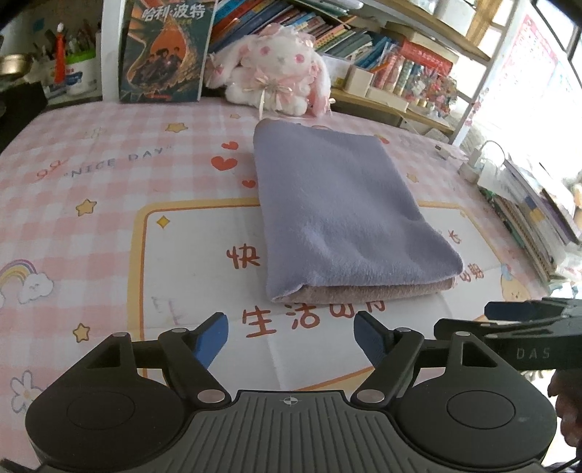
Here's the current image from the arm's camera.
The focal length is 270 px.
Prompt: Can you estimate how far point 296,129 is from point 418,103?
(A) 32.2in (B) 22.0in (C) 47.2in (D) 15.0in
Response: (B) 22.0in

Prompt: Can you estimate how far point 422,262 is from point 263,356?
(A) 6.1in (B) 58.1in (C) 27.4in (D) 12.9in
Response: (A) 6.1in

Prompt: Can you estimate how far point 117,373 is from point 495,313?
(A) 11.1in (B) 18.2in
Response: (A) 11.1in

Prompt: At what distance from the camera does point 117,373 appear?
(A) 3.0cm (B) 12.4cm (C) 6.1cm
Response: (C) 6.1cm

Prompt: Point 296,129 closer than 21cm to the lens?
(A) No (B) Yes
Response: (A) No

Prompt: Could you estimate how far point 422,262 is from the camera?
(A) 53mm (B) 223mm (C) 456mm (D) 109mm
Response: (B) 223mm

